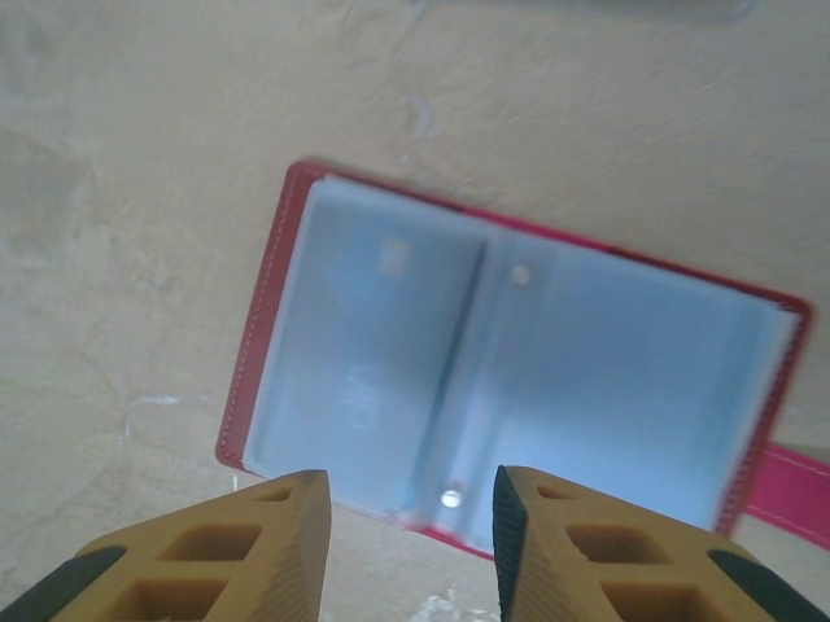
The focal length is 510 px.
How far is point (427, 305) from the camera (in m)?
0.16
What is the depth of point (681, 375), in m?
0.14
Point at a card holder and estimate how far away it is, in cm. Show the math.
Pixel: (519, 350)
Edges: (249, 314), (760, 461)
Size in the image = √((760 − 249)² + (461 − 314)²) = 532 px
Real size ≈ 16.1 cm
Distance from the camera = focal length × real size / size in the image = 510 × 16.1 / 532 = 15.4 cm
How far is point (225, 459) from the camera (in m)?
0.18
